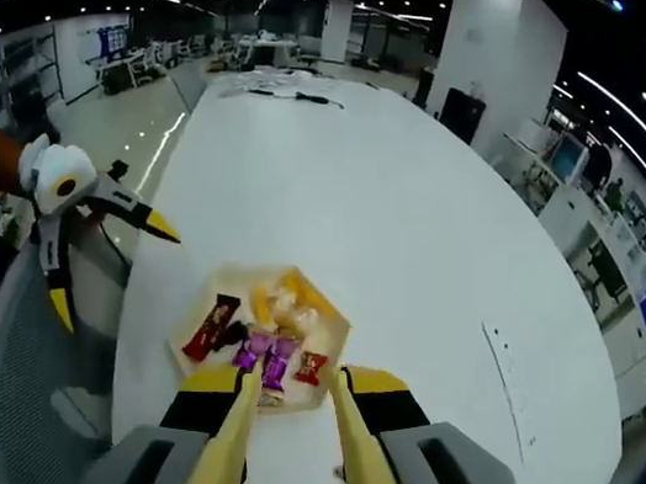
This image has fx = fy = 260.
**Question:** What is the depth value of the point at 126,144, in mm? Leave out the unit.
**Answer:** 2363

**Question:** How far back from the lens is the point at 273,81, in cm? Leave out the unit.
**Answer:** 114.7

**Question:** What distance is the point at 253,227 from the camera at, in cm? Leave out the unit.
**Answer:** 44.4

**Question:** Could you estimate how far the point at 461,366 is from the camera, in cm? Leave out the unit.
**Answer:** 32.9

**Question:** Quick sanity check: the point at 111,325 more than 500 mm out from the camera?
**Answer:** No

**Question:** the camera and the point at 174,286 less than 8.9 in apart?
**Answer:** No

